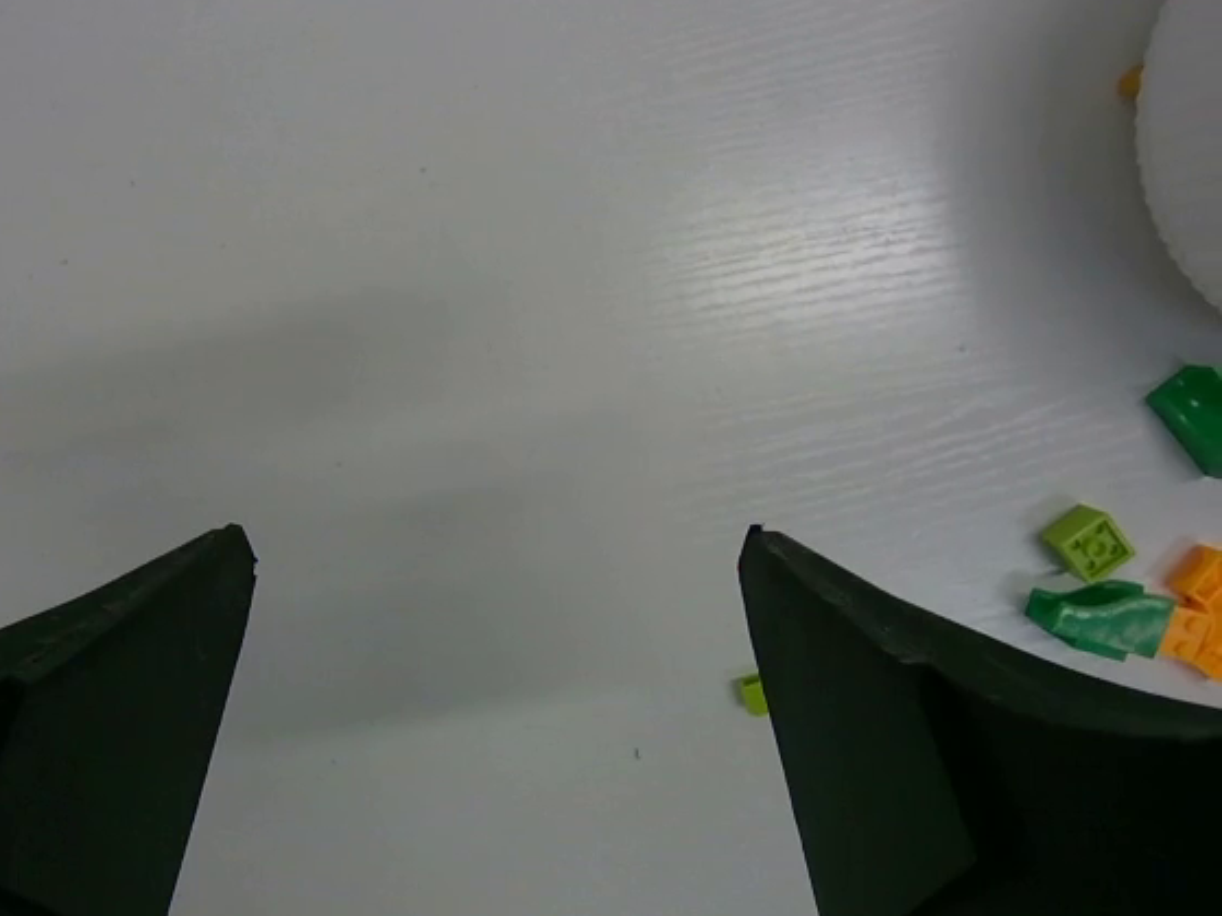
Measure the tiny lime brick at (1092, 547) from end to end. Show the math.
Actual size ≈ 2.1 cm
Endpoints: (1064, 513), (1111, 571)
Apparent size = √((1111 - 1064)² + (571 - 513)²) = 75 px
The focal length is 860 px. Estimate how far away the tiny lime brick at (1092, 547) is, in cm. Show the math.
Distance from the camera = focal length × actual size / apparent size = 860 × 2.1 / 75 = 24.1 cm
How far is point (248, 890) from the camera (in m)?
0.289
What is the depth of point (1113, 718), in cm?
6.4
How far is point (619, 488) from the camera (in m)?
0.264
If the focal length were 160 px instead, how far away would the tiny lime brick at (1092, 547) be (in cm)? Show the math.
Distance from the camera = focal length × actual size / apparent size = 160 × 2.1 / 75 = 4.5 cm
